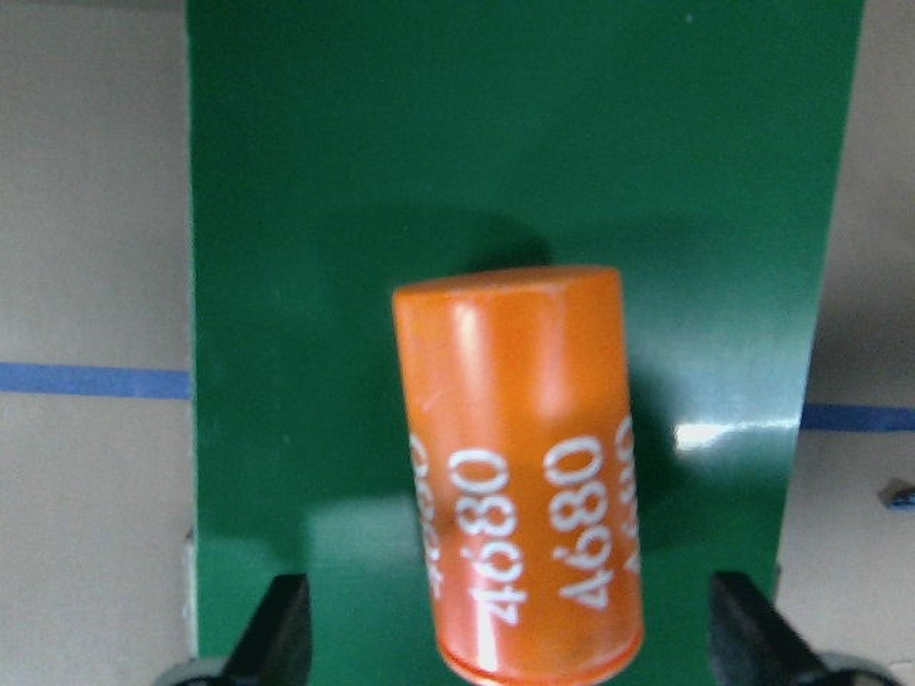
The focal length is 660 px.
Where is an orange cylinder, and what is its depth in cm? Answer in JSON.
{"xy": [512, 353], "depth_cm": 11.8}
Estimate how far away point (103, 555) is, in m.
0.233
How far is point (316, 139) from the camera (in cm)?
14.4
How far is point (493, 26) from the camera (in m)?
0.143
